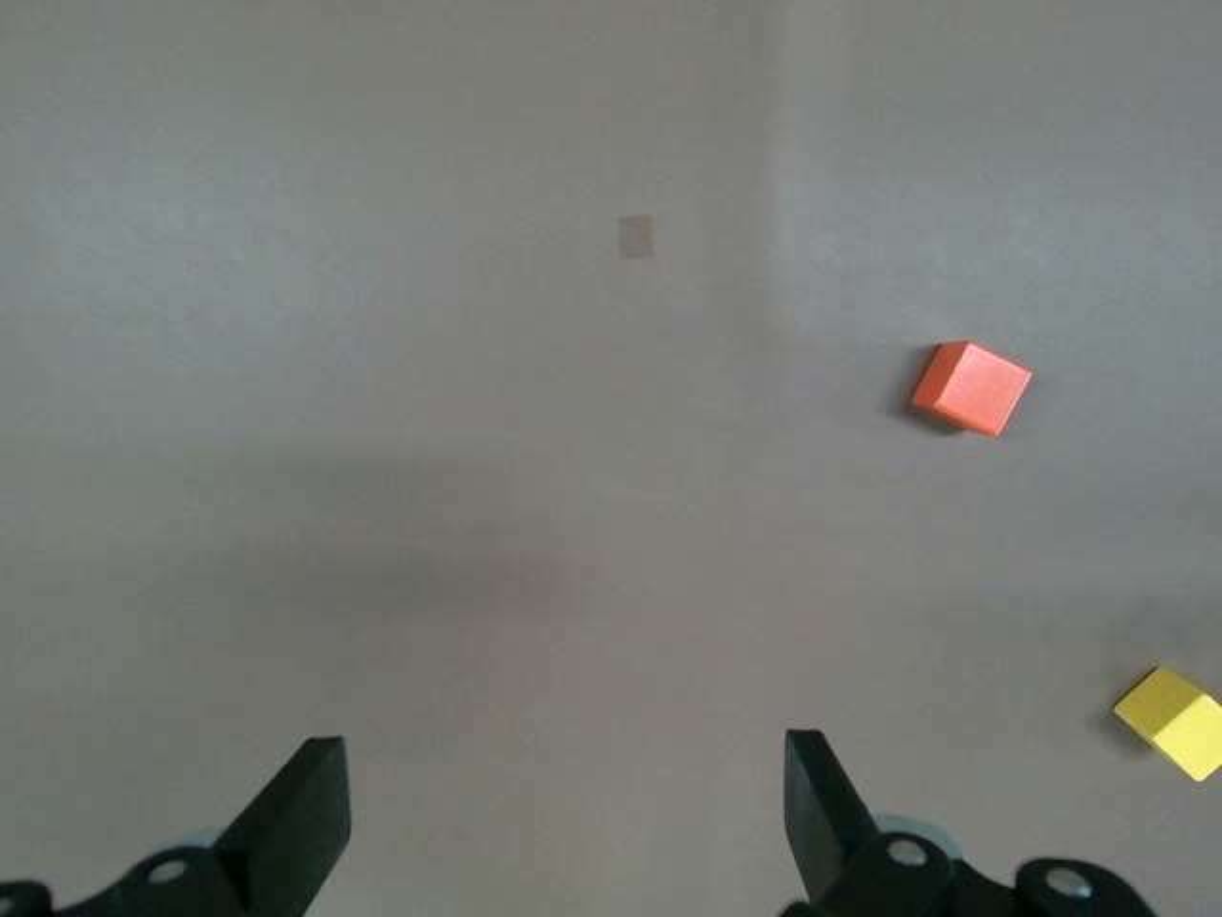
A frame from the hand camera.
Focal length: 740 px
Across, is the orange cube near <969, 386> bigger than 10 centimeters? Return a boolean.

False

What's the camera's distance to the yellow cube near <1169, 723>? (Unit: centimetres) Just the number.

52.2

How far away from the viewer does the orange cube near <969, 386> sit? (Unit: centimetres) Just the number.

49.1

